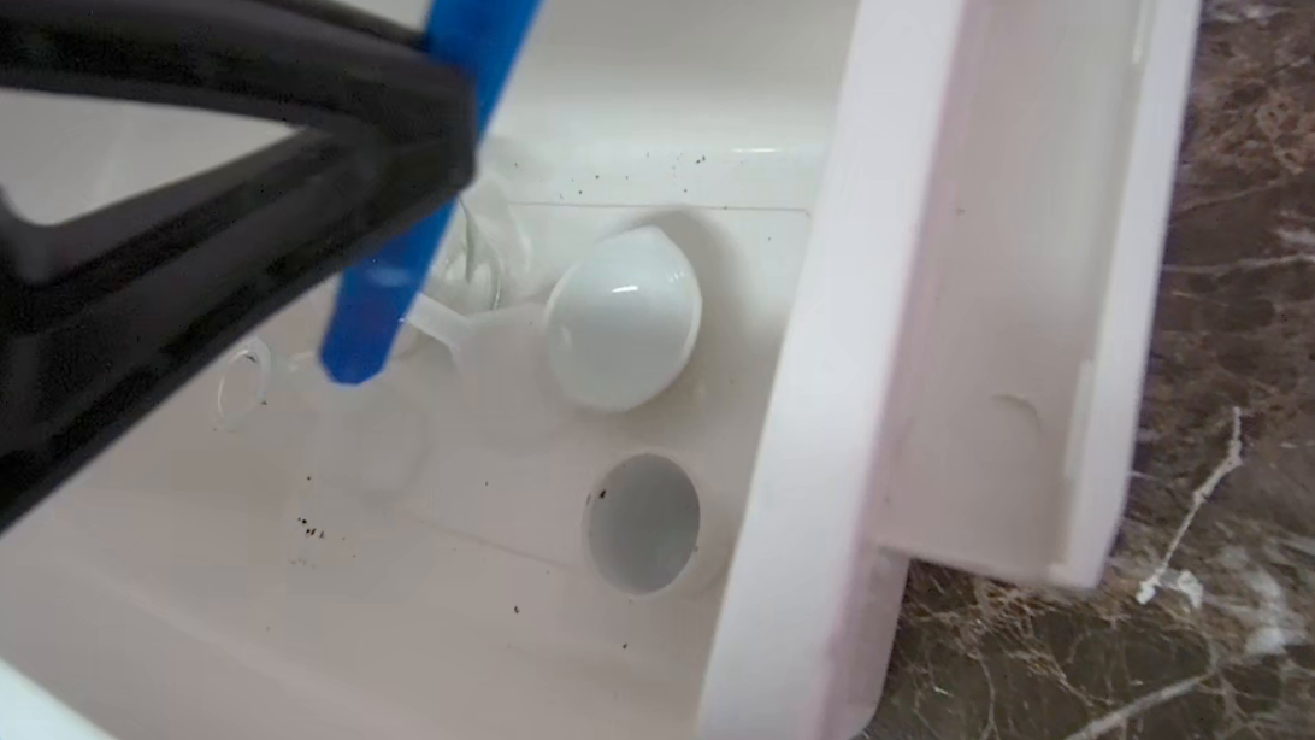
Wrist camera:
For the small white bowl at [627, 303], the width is 6.7 cm.
